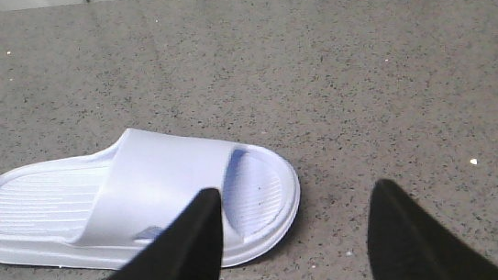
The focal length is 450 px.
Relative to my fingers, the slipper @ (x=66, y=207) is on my left.
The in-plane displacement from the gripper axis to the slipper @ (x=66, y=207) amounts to 16.3 cm left and 11.9 cm down.
